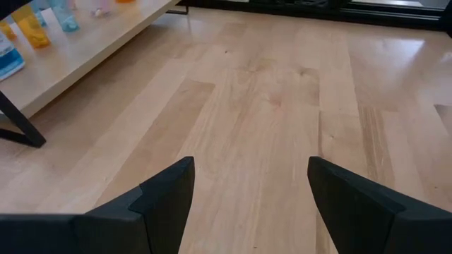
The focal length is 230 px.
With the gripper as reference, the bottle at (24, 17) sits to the left.
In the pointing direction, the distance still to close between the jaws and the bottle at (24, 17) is 217 mm.
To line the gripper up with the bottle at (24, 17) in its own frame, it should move 265 mm left and 91 mm up.
